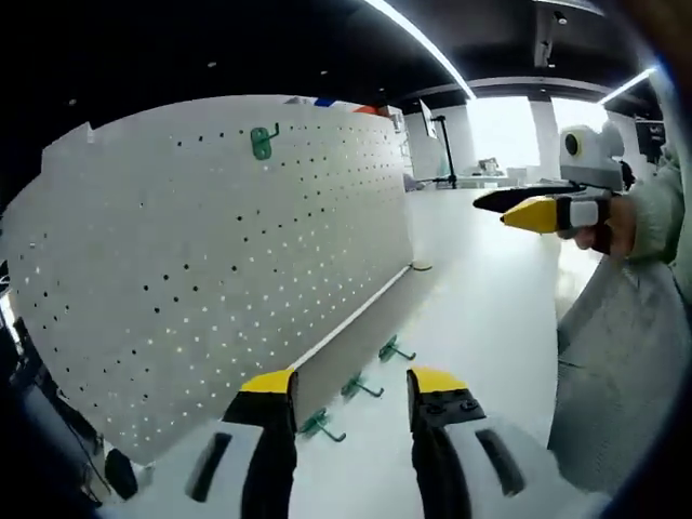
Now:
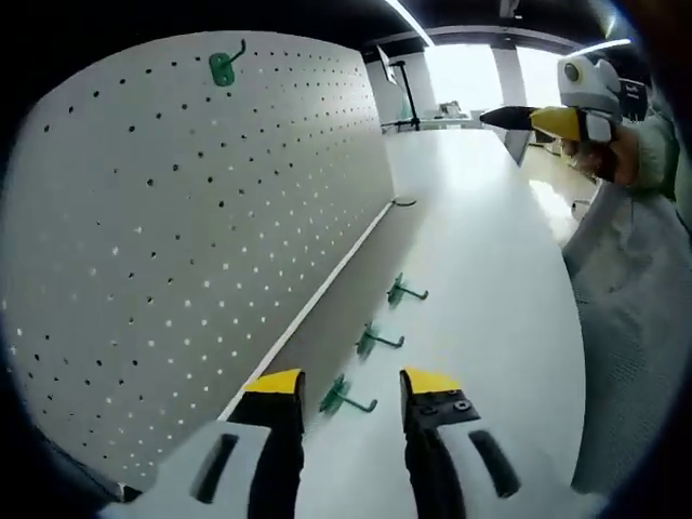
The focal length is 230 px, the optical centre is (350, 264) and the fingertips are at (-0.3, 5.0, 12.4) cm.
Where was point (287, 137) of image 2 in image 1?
[313, 203]
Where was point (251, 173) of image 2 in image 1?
[278, 236]
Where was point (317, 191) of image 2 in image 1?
[335, 253]
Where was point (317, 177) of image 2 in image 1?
[338, 240]
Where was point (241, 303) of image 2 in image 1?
[241, 348]
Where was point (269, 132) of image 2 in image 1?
[298, 199]
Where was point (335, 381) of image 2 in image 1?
[317, 411]
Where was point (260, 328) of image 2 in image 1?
[253, 370]
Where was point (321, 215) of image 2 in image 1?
[337, 276]
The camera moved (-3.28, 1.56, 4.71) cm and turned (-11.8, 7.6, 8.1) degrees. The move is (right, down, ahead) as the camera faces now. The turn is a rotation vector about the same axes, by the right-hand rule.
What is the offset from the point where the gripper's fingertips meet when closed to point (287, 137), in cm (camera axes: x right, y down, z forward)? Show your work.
In image 1: (313, 203)
Lens distortion: too large to triangulate
Estimated depth ≈ 22.9 cm
Right of the camera ≈ -7.3 cm
Down from the camera ≈ -14.6 cm
Offset = (right, down, depth) - fingertips = (-7.3, -14.6, 22.9) - (-0.3, 5.0, 12.4) = (-7.0, -19.6, 10.5) cm
Between the fingers? no
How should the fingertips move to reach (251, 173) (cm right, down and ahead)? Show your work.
In image 1: (278, 236)
Lens distortion: too large to triangulate
Estimated depth ≈ 20.0 cm
Right of the camera ≈ -9.8 cm
Down from the camera ≈ -9.0 cm
Offset = (right, down, depth) - fingertips = (-9.8, -9.0, 20.0) - (-0.3, 5.0, 12.4) = (-9.5, -14.0, 7.6) cm
Between the fingers? no
